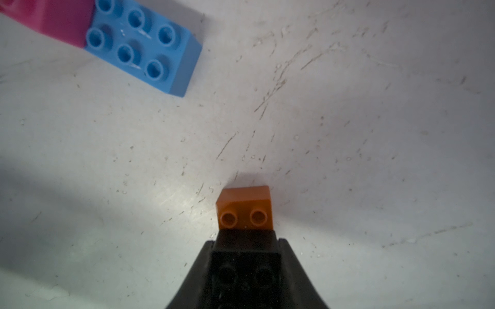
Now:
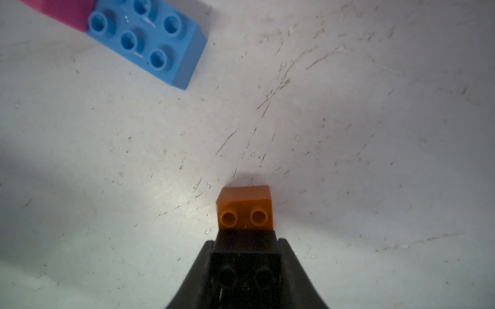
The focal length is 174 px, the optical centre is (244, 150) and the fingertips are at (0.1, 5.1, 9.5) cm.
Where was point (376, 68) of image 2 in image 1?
[371, 63]
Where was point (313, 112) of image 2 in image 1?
[311, 111]
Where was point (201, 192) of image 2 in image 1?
[203, 196]
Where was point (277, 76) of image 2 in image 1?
[273, 77]
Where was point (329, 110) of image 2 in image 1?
[327, 108]
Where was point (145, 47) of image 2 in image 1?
[142, 58]
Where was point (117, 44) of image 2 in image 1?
[115, 58]
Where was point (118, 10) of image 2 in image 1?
[114, 25]
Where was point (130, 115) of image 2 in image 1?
[131, 125]
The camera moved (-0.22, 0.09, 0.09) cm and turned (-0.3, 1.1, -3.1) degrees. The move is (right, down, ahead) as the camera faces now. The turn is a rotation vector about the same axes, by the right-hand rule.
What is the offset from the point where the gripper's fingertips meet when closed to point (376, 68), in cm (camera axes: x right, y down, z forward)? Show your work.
Match in image 1: (371, 63)
Lens distortion: small
Without the rotation = (371, 63) rotated by (0.3, -1.1, 3.1) degrees = (371, 70)
Parallax in x = 371 - 376 = -5 px, too small to triangulate
Depth ≈ 10.0 cm
Right of the camera ≈ 7.6 cm
Down from the camera ≈ -4.4 cm
From the fingertips = (right, down, depth) - fingertips = (7.6, -4.4, 10.0) - (0.1, 5.1, 9.5) = (7.5, -9.5, 0.5) cm
Between the fingers? no
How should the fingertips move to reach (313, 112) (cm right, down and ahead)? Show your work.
Match in image 1: (311, 111)
Lens distortion: small
Without the rotation = (311, 111) rotated by (0.3, -1.1, 3.1) degrees = (309, 114)
Parallax in x = 309 - 313 = -4 px, too small to triangulate
Depth ≈ 10.6 cm
Right of the camera = (x - centre x) * depth / focal length = (313 - 244) * 10.6 / 174 = 4.2 cm
Down from the camera = (y - centre y) * depth / focal length = (112 - 150) * 10.6 / 174 = -2.3 cm
From the fingertips = (right, down, depth) - fingertips = (4.2, -2.3, 10.6) - (0.1, 5.1, 9.5) = (4.1, -7.4, 1.1) cm
Between the fingers? no
